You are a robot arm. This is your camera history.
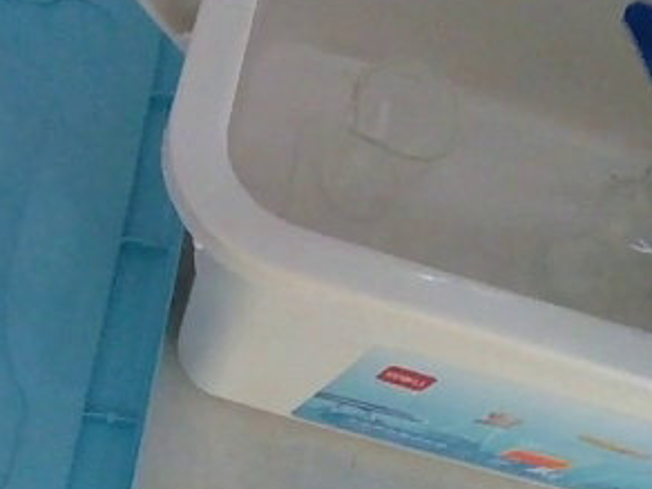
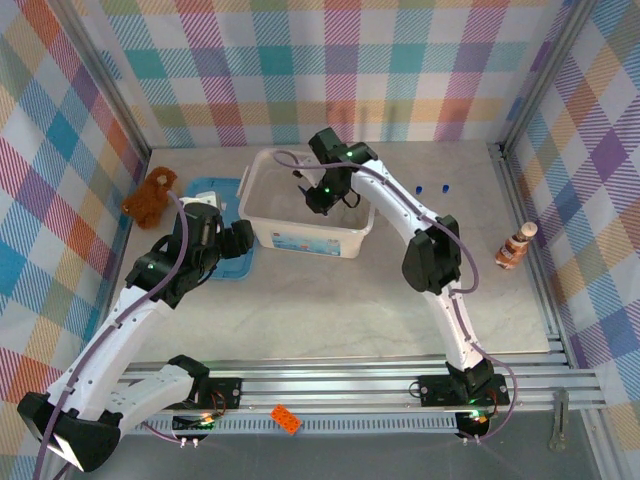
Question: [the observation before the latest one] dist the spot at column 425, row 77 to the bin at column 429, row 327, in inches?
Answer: 10.5 inches

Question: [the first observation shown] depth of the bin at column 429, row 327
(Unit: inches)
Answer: 7.7 inches

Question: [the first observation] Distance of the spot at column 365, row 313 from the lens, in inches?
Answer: 7.7 inches

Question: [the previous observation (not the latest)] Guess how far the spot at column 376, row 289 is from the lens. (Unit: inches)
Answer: 7.5 inches

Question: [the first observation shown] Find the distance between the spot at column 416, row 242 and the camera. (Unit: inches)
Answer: 15.9 inches

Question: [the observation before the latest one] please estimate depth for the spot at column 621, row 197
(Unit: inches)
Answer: 17.9 inches

